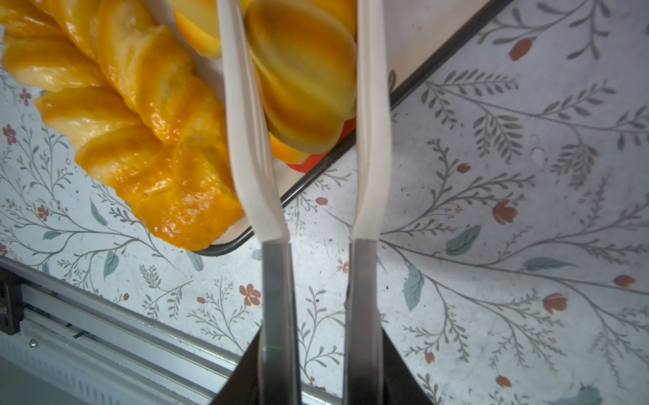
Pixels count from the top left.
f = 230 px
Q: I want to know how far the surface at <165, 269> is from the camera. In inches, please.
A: about 7.8 in
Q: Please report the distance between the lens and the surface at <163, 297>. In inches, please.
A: about 8.1 in
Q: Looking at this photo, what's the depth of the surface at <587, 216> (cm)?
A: about 11.9 cm
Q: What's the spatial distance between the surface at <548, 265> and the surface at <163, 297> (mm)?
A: about 286 mm
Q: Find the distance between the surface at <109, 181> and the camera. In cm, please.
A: about 13.8 cm
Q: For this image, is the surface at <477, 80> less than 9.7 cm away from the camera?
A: nope
